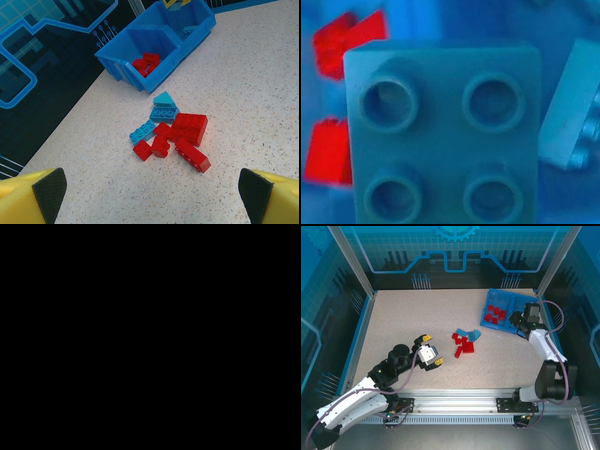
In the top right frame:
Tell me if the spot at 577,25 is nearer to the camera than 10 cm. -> No
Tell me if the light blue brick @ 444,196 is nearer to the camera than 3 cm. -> No
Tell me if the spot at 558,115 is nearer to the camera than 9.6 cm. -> No
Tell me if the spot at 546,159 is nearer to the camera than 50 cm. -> Yes
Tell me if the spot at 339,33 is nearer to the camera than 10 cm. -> No
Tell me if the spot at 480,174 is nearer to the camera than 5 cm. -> No
